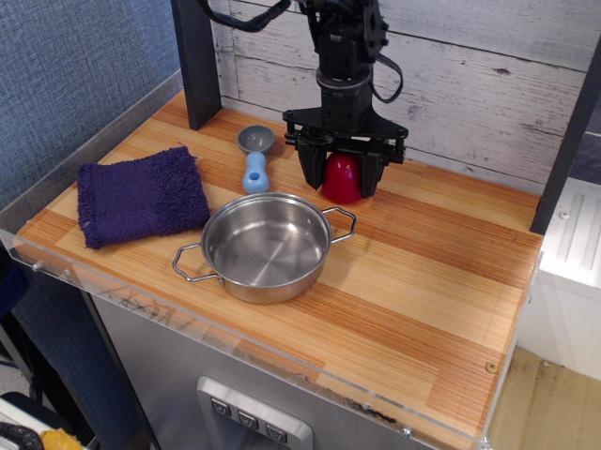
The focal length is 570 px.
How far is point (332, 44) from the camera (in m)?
0.393
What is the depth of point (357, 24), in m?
0.398
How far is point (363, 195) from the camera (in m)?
0.482
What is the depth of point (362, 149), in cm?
45.7
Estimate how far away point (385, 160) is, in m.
0.456
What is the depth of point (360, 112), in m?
0.437
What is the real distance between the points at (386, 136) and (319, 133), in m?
0.062
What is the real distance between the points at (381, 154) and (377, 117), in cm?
3.1
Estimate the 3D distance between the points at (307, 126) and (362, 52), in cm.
7.8
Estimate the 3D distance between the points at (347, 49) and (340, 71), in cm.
2.0
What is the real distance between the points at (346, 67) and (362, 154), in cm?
8.2
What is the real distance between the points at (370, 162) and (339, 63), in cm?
8.6
